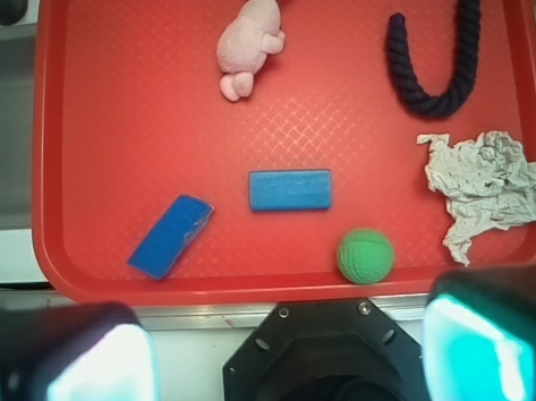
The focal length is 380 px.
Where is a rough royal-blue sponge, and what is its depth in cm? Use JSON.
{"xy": [184, 220], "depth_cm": 27.0}
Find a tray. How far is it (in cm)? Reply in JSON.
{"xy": [136, 127], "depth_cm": 29.5}
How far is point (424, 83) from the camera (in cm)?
30.6
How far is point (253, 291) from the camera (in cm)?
27.6
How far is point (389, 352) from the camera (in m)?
0.252
